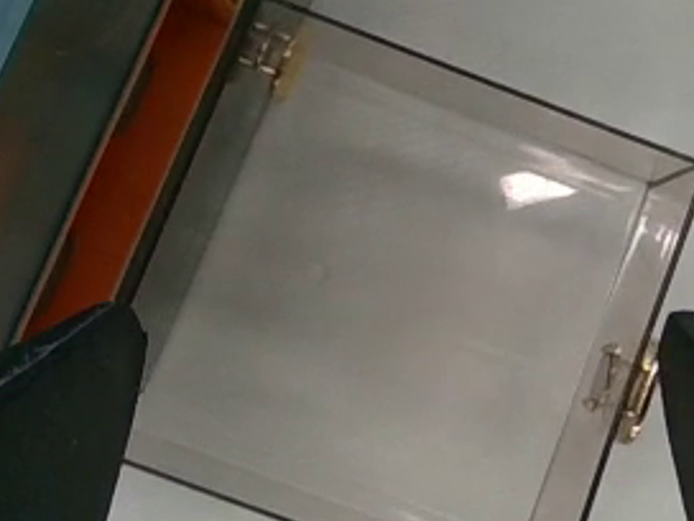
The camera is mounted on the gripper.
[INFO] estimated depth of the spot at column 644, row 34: 46 cm
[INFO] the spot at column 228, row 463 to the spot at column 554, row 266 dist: 17 cm
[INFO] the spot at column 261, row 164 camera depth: 47 cm
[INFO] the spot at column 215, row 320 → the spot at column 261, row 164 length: 8 cm
